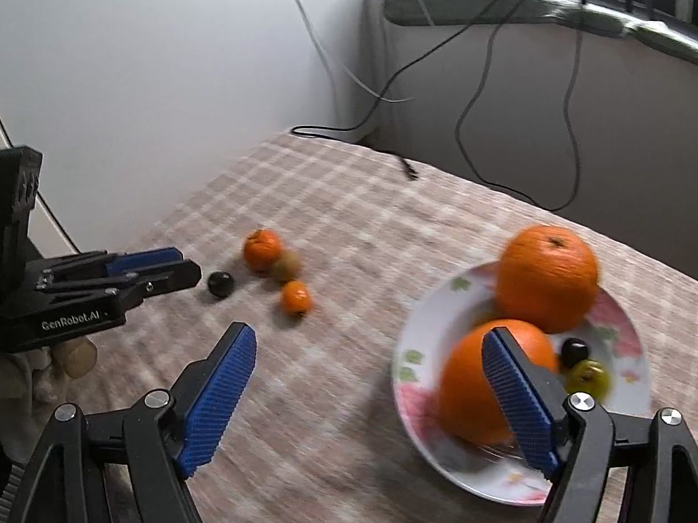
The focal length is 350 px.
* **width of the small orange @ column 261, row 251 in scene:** 3.9 cm
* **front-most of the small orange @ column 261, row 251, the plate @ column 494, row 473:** the plate
